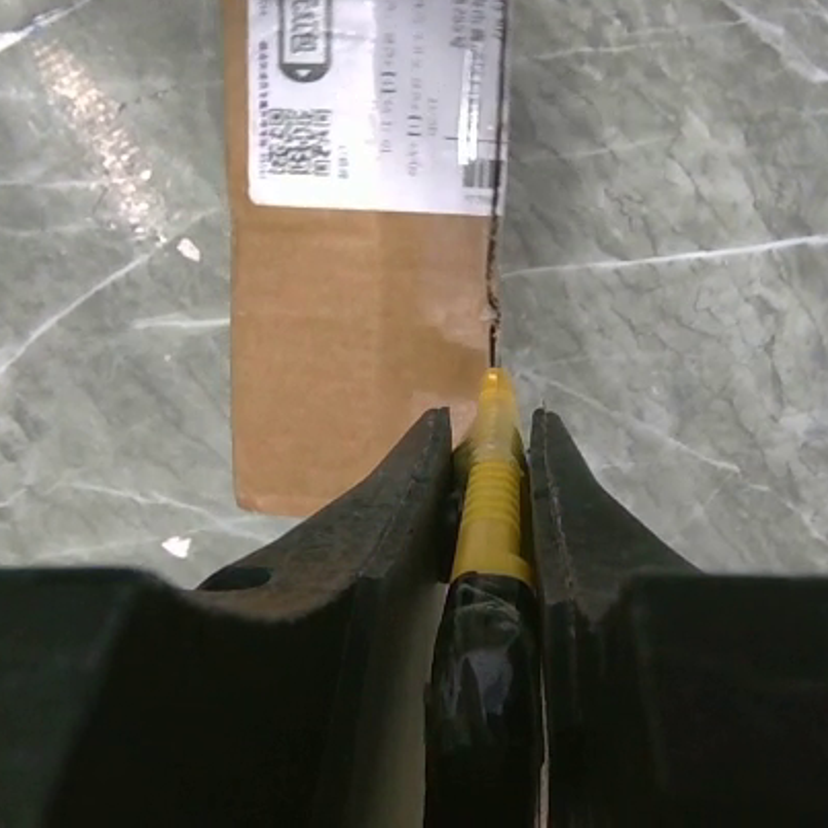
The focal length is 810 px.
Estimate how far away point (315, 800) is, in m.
0.061
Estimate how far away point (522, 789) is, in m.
0.077
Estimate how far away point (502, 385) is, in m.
0.171
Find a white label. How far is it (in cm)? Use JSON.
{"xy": [377, 15], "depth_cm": 19.5}
